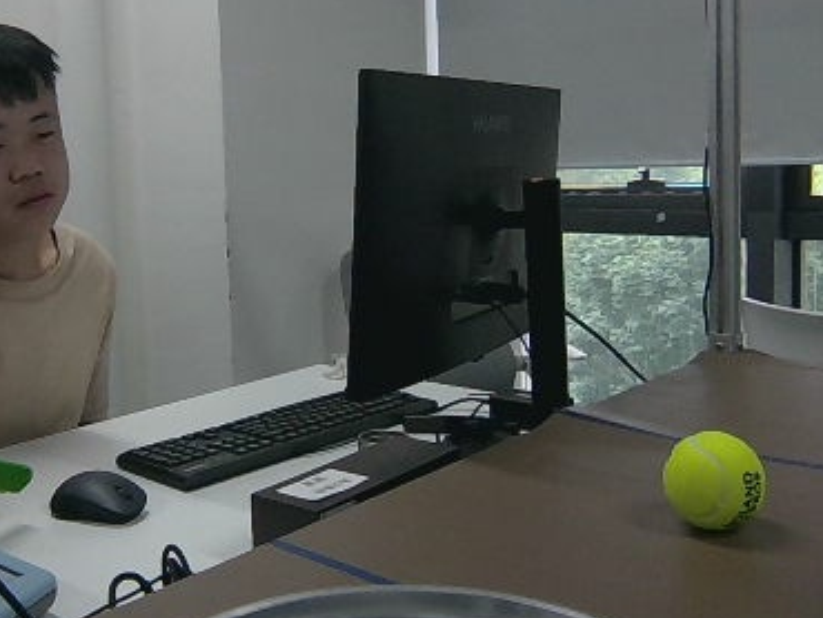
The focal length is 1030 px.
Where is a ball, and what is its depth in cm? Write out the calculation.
Location: (715, 474)
Opposite edges: (669, 502), (757, 458)
Size in the image = sqrt((757 - 669)**2 + (502 - 458)**2) = 98 px
Actual size ~ 6.7 cm
Distance from the camera = focal length * actual size / size in the image = 1030 * 6.7 / 98 = 70.4 cm
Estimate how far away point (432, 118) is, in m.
1.046
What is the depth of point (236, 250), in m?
2.384
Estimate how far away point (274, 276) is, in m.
2.476
